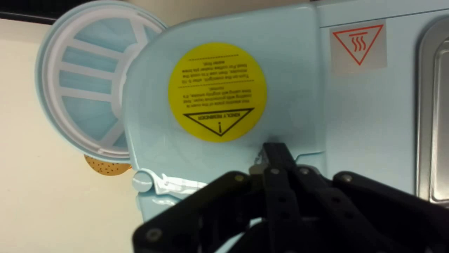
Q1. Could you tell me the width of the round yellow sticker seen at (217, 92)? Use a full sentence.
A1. The real width of the round yellow sticker seen at (217, 92) is roughly 64 mm.

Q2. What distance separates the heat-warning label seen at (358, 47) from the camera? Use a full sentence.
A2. Measured from the camera, the heat-warning label seen at (358, 47) is 166 mm away.

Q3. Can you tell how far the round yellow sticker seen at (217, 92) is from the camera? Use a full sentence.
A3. Relative to the camera, the round yellow sticker seen at (217, 92) sits at a depth of 167 mm.

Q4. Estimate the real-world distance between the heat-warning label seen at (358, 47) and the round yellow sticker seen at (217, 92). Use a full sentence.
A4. In the real scene, the heat-warning label seen at (358, 47) and the round yellow sticker seen at (217, 92) are separated by 95 mm, point to point.

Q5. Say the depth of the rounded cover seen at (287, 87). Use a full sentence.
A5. From the viewpoint of this photo, the rounded cover seen at (287, 87) is 166 mm away.

